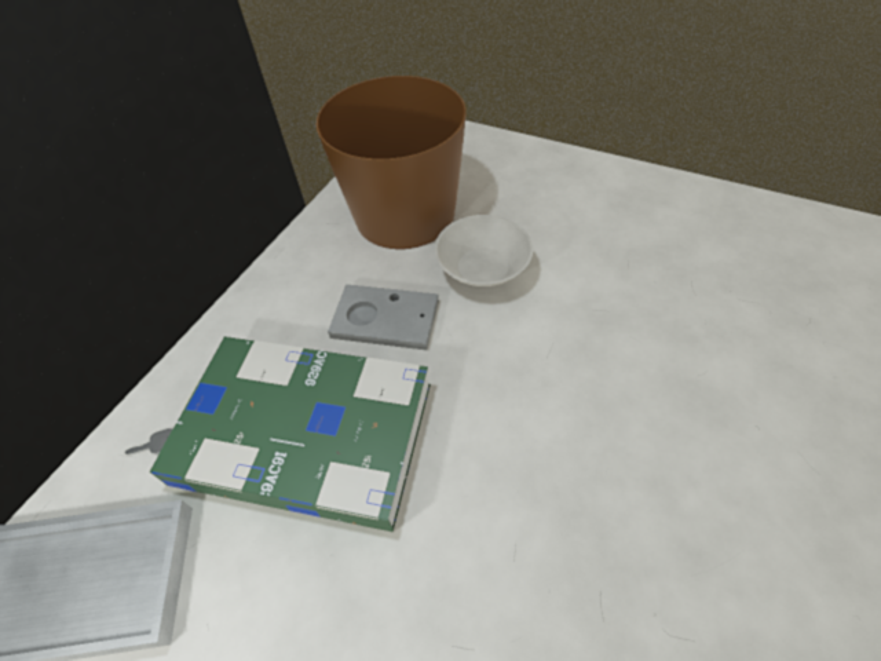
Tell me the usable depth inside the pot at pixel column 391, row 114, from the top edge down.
~14 cm.

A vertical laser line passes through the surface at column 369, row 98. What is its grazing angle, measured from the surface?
~6 degrees.

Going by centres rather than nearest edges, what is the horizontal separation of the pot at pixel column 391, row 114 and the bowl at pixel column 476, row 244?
~15 cm.

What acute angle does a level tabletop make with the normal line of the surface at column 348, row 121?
~6 degrees.

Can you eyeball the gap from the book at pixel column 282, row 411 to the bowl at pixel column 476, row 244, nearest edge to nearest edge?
~11 cm.

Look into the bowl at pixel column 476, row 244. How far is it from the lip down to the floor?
~3 cm.

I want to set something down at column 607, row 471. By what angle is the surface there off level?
~0 degrees.

